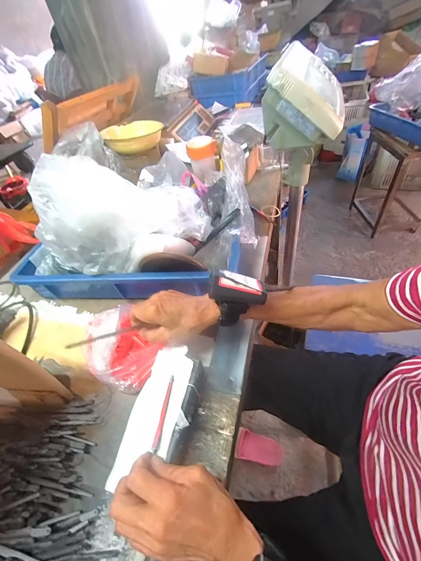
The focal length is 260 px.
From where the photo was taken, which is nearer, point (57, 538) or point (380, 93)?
point (57, 538)

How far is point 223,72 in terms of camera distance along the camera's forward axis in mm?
1198

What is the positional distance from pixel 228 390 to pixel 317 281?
2.926 feet

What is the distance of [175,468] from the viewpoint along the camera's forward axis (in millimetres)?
260

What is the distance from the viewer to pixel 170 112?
1225 mm

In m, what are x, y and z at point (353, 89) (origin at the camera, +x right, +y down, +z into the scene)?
(1.213, -1.618, 2.203)

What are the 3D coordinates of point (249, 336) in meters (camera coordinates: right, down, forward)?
(0.059, 0.085, 0.394)

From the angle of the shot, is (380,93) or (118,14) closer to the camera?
(118,14)

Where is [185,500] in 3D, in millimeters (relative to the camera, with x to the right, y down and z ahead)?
(-21, 191, 225)

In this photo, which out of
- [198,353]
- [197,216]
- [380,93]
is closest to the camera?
[198,353]

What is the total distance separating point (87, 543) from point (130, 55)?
157.0 cm

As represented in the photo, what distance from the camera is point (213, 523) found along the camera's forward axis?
8.73 inches

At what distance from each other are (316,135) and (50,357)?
24.22 inches

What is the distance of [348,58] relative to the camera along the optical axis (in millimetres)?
2084

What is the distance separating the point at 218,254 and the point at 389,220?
1.466 metres

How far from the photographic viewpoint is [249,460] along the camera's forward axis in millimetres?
804

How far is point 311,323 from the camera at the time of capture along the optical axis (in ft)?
1.151

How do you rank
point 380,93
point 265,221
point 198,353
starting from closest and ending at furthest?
point 198,353, point 265,221, point 380,93

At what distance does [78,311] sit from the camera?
49.9cm

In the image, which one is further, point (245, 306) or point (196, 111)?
point (196, 111)

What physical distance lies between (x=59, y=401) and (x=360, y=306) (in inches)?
17.07

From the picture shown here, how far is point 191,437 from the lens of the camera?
329 mm

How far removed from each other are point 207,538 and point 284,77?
597mm
